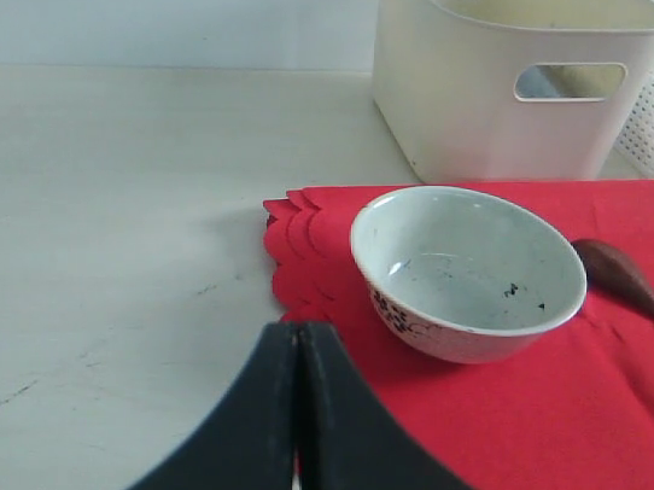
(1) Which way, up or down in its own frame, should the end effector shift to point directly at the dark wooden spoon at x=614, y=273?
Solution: down
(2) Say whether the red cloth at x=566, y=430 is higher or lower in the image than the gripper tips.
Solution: lower
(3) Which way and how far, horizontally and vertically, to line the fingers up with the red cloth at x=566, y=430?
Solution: right: 12.7 centimeters; down: 12.8 centimeters
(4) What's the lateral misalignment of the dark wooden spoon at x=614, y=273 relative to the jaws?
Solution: right: 18.9 centimeters
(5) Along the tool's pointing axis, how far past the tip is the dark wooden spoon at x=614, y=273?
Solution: roughly 22.2 centimeters
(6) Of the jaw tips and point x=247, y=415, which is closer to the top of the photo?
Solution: the jaw tips
